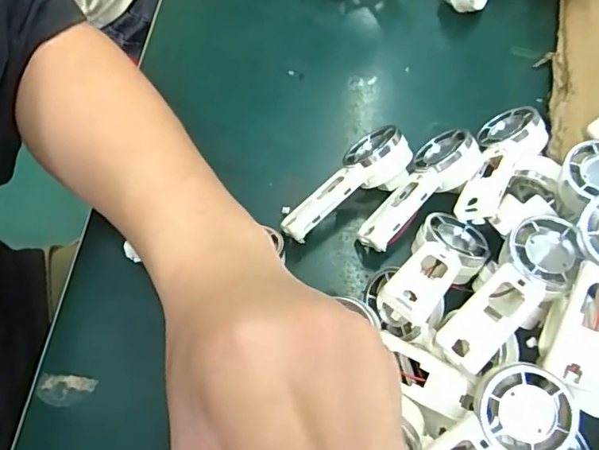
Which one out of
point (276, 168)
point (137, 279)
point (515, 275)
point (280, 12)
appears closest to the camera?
point (515, 275)

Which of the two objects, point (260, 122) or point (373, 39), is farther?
point (373, 39)

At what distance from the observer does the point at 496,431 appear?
8.77 inches

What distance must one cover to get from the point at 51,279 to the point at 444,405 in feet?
1.238

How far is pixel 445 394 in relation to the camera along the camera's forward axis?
246mm

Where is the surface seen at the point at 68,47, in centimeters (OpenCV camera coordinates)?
(-12.9, -9.9, 29.1)

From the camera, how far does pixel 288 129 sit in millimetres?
362

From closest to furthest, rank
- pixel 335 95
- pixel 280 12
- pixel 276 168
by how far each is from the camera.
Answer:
pixel 276 168, pixel 335 95, pixel 280 12

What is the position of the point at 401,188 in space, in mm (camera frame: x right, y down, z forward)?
(63, -22, 319)

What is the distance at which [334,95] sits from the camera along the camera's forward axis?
380 mm

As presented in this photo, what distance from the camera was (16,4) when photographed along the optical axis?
0.274 metres

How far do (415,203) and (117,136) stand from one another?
16.9 cm

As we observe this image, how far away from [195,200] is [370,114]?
6.89 inches

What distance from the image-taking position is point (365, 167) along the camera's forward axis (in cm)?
30.6

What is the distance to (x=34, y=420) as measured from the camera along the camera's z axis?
271 mm

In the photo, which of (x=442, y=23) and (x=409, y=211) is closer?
(x=409, y=211)

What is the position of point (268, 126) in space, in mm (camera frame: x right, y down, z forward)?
(-21, -69, 364)

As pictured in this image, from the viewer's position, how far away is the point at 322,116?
36.9 cm

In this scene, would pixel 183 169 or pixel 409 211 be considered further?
pixel 409 211

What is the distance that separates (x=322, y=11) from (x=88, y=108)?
228 mm

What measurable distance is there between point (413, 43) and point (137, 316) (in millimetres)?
283

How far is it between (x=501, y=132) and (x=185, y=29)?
0.827ft

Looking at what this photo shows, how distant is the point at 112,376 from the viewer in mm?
279
